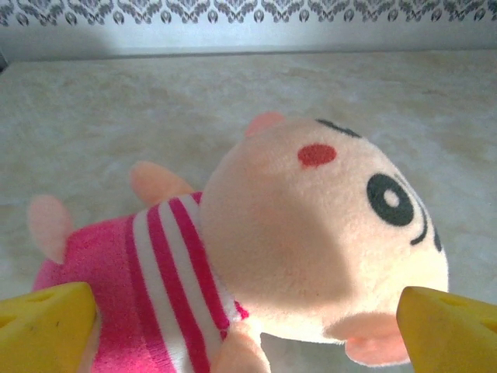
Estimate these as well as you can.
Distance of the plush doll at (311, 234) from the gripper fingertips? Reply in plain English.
Around 3.3 cm, I'd say.
